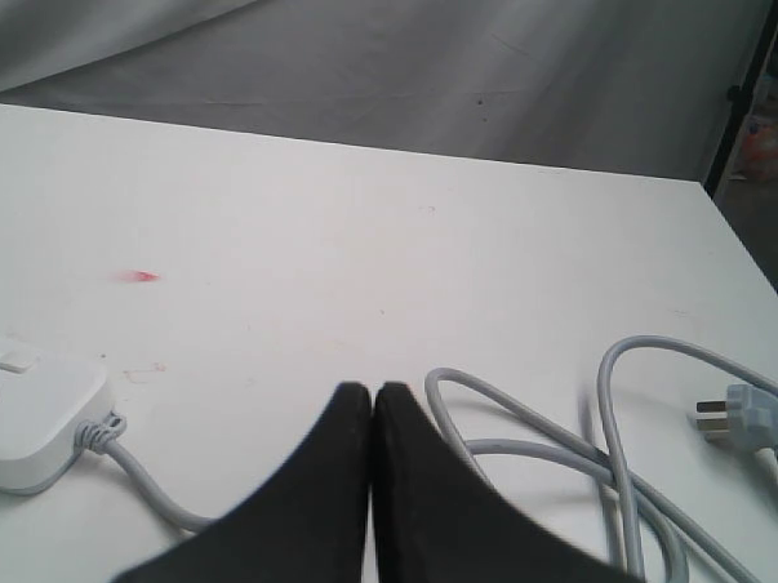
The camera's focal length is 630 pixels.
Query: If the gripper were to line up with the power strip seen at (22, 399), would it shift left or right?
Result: left
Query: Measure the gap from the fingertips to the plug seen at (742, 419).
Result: 31.0 cm
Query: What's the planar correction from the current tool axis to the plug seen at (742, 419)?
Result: 20.6 cm to the right, 11.9 cm down
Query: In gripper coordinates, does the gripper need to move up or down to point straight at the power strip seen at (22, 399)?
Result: down
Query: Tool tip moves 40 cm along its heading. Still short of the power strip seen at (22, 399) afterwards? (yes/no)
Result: no
